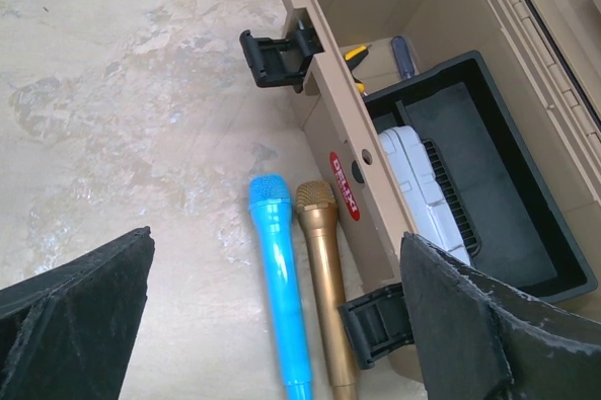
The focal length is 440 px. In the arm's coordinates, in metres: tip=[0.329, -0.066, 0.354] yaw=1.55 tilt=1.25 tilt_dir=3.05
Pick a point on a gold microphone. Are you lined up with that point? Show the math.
Gold microphone: at (316, 201)
Spot straight below the gripper: (219, 316)
Gap right in the picture ≈ 0.094 m
Gap up in the picture ≈ 0.119 m
Picture right, in the arm's axes = (cos(yaw), sin(yaw)) = (cos(1.55), sin(1.55)) = (0.021, 1.000)
Picture up, in the arm's axes = (-sin(yaw), cos(yaw)) = (-1.000, 0.021)
Move = gap right × picture right + gap up × picture up = 0.094 × (0.021, 1.000) + 0.119 × (-1.000, 0.021) = (-0.117, 0.096) m
Target = tip + move = (0.329, -0.066) + (-0.117, 0.096) = (0.212, 0.030) m
Length of the move = √((-0.117)² + 0.096²) = 0.151 m
Lined up (within 0.02 m)? 0.151 ≥ 0.02, so no
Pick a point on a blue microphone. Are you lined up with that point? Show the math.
Blue microphone: at (271, 210)
Spot straight below the gripper: (219, 316)
Gap right in the picture ≈ 0.044 m
Gap up in the picture ≈ 0.105 m
Picture right, in the arm's axes = (cos(yaw), sin(yaw)) = (cos(1.55), sin(1.55)) = (0.021, 1.000)
Picture up, in the arm's axes = (-sin(yaw), cos(yaw)) = (-1.000, 0.021)
Move = gap right × picture right + gap up × picture up = 0.044 × (0.021, 1.000) + 0.105 × (-1.000, 0.021) = (-0.104, 0.046) m
Target = tip + move = (0.329, -0.066) + (-0.104, 0.046) = (0.225, -0.020) m
Length of the move = √((-0.104)² + 0.046²) = 0.114 m
Lined up (within 0.02 m)? 0.114 ≥ 0.02, so no
